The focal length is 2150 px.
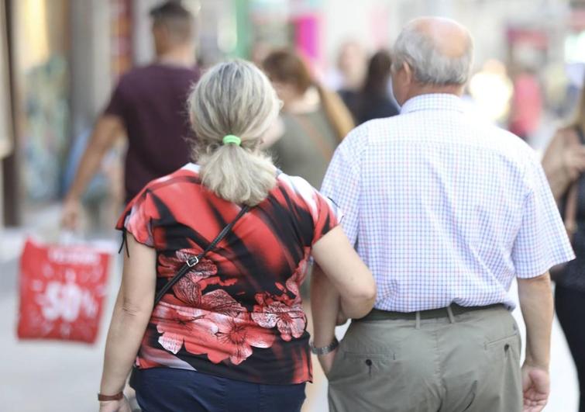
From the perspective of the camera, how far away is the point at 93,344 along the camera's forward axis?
970cm

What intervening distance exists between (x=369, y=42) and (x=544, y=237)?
57.7 meters

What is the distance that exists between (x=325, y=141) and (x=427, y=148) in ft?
16.0

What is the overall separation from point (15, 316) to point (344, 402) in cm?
954

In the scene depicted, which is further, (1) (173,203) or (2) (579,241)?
(2) (579,241)

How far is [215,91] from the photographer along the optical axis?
588 cm

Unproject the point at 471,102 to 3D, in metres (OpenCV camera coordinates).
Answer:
(1.52, -0.88, 18.27)

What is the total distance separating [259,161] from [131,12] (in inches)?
907

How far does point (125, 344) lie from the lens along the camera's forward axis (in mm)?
5969

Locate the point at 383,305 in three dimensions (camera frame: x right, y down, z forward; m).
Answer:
(0.27, 0.29, 6.36)

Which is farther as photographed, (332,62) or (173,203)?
(332,62)

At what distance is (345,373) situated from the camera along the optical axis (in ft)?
21.4

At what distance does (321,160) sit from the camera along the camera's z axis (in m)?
11.1

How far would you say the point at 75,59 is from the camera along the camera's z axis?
2434 cm

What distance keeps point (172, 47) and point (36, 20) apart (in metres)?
10.5

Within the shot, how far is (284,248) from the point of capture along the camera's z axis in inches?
231

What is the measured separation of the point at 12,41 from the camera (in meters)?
19.5

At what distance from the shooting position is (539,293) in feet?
21.9

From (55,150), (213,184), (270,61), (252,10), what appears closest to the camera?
(213,184)

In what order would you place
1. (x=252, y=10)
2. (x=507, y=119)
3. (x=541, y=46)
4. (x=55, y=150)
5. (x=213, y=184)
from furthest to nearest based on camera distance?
(x=541, y=46)
(x=252, y=10)
(x=507, y=119)
(x=55, y=150)
(x=213, y=184)

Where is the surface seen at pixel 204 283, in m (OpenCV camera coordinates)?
(-0.24, 0.21, 5.81)

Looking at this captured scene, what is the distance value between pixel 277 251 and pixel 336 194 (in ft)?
1.76

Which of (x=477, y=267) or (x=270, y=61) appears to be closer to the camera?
(x=477, y=267)
